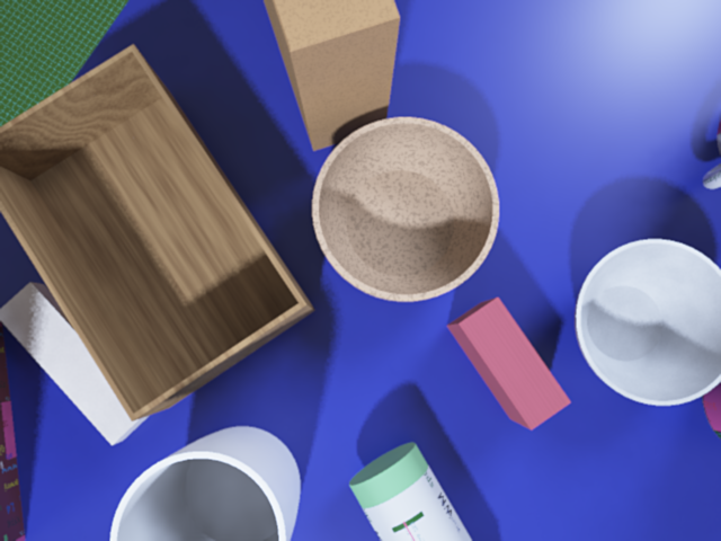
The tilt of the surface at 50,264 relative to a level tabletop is 90 deg.
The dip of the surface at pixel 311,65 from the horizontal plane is 90 deg.
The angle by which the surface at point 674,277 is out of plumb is 26 deg.
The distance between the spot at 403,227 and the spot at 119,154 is 19.5cm.
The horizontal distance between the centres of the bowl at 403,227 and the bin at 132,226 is 15.3cm.
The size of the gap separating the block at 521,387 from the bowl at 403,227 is 1.8cm.
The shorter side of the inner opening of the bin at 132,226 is 10.6cm.
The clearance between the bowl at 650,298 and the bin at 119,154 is 15.4cm.
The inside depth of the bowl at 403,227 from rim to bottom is 4.7cm.
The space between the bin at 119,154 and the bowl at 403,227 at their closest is 2.4cm.
